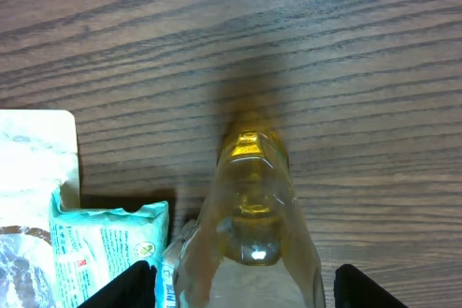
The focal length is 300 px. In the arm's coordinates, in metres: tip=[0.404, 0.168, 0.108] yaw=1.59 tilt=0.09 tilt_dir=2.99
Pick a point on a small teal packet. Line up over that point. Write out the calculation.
Small teal packet: pixel (103, 239)
Spot straight below the gripper: (249, 163)
Offset right in the picture ≈ -0.091 m
Offset up in the picture ≈ -0.040 m
Picture right, in the arm's axes = (cos(yaw), sin(yaw)) = (cos(1.59), sin(1.59)) = (-0.019, 1.000)
Picture up, in the arm's axes = (-sin(yaw), cos(yaw)) = (-1.000, -0.019)
Move = offset right · picture right + offset up · picture up = -0.091 · (-0.019, 1.000) + (-0.040) · (-1.000, -0.019) = (0.042, -0.090) m
New position = tip + move = (0.404, 0.168) + (0.042, -0.090) = (0.446, 0.078) m
Length of the move = √(0.042² + (-0.090)²) = 0.099 m
Lined up already (within 0.02 m)? 0.099 ≥ 0.02, so no
